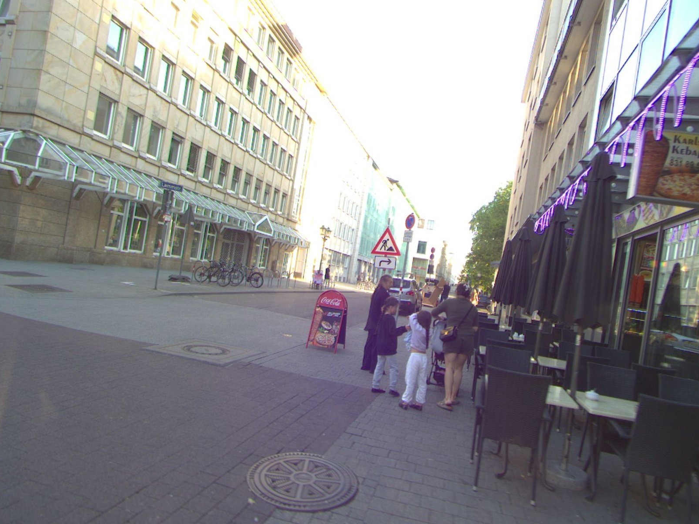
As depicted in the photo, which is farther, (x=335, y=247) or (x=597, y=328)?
(x=335, y=247)

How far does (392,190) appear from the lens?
73.9m

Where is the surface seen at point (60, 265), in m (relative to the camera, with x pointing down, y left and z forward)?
(0.14, 10.46, 16.11)

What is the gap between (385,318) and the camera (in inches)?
219

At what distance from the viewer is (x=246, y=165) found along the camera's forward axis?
28820 millimetres

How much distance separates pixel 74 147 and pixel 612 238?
742 inches

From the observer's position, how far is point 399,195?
261 ft

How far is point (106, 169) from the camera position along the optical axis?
1747 cm

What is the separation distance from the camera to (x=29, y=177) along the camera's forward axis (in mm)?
15465

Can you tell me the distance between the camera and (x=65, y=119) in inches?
653

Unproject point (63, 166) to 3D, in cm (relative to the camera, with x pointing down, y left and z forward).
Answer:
(-310, 965, 1511)

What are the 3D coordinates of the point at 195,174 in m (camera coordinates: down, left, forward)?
(-4.62, 8.41, 24.24)

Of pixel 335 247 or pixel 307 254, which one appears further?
pixel 335 247

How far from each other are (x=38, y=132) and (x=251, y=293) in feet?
30.1

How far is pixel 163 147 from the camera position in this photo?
2146 cm

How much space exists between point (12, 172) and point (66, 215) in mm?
2331

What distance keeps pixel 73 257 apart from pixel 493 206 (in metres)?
51.1

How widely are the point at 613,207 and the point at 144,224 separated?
21645 millimetres

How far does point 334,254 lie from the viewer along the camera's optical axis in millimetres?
50027

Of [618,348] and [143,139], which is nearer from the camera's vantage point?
[618,348]

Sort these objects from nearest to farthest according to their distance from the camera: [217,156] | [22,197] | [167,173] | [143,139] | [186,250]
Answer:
[22,197], [143,139], [167,173], [186,250], [217,156]

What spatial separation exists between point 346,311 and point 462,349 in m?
3.23

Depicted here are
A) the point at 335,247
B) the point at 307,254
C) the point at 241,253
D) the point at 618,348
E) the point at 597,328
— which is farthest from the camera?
the point at 335,247
